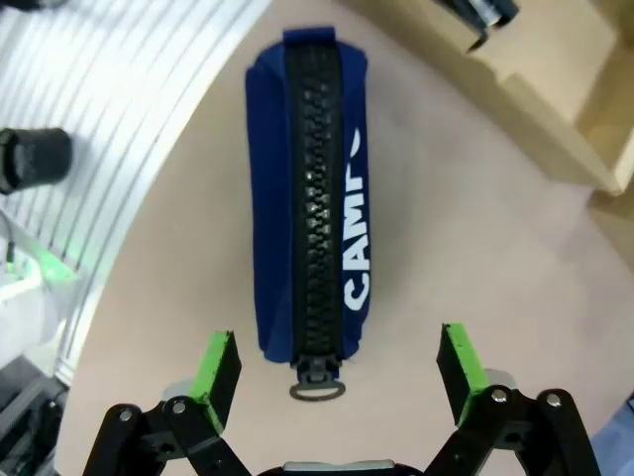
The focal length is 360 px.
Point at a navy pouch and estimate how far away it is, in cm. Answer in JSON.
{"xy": [307, 79], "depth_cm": 16.9}
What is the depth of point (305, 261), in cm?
18.3
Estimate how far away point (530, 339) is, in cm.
29.3
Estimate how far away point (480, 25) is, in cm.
21.3
